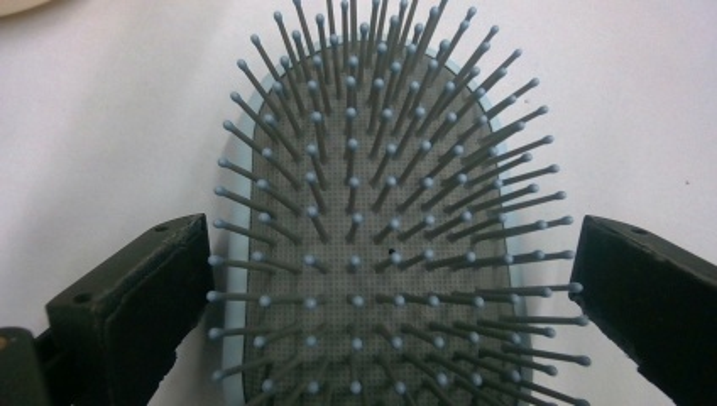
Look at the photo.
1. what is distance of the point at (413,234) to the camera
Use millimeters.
Looks like 77 mm.
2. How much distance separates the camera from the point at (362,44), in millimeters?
Somewhere near 86 mm.
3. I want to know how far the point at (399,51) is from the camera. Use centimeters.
9.0 cm or so.
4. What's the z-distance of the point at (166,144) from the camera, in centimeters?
Looks like 10.5 cm.
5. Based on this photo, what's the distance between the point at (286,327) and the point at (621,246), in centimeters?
I get 6.8 cm.
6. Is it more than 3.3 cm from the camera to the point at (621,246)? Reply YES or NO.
YES
